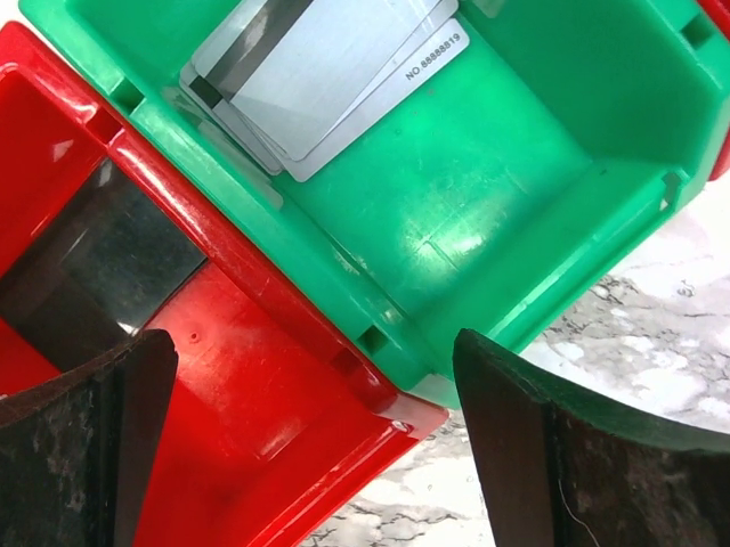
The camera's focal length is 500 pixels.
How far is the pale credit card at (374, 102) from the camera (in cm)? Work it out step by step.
Physical size ≈ 8.6 cm
Edges: (289, 172), (463, 30)
Size in pixels = √((463 - 289)² + (172 - 30)²) = 225 px
Depth = focal length × physical size / size in pixels = 500 × 8.6 / 225 = 19.1 cm
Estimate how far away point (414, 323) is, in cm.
20.9
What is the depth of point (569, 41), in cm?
15.2
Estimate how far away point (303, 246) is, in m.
0.131
